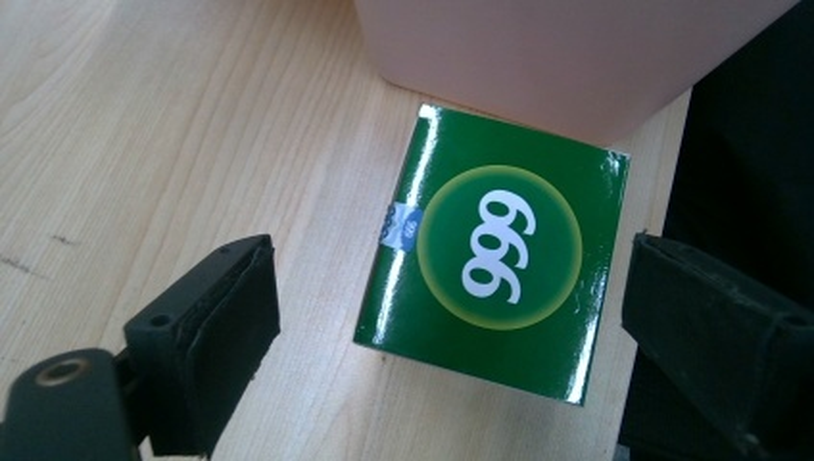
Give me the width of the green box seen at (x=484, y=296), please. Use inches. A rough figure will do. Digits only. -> 3
